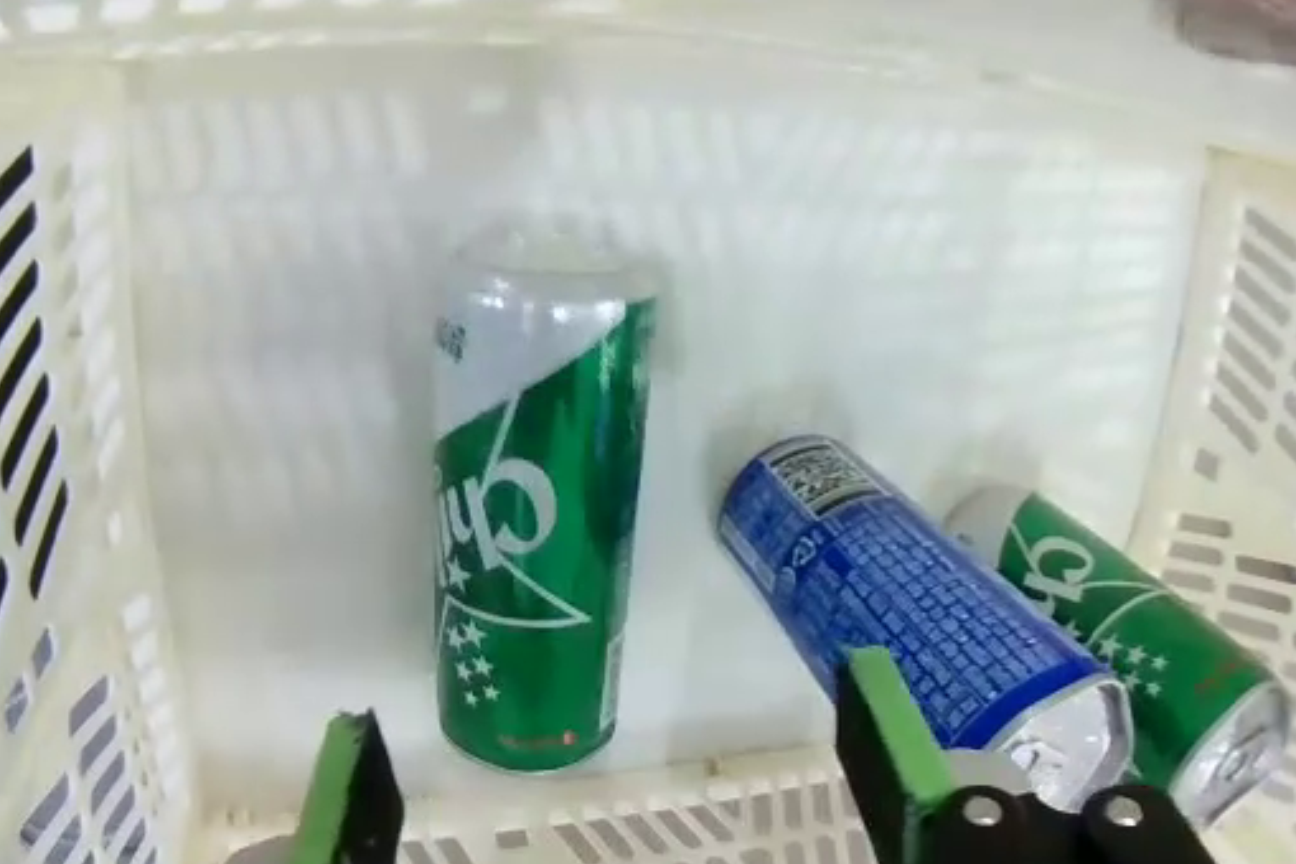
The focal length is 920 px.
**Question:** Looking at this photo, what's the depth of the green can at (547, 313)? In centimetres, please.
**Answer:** Roughly 20.2 cm

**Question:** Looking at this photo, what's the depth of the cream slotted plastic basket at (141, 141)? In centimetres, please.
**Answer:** Roughly 20.1 cm

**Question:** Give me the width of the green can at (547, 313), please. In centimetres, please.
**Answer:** Roughly 4.9 cm

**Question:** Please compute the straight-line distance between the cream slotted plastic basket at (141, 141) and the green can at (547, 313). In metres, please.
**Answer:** Roughly 0.113 m

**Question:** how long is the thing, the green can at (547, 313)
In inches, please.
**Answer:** Roughly 5.8 in

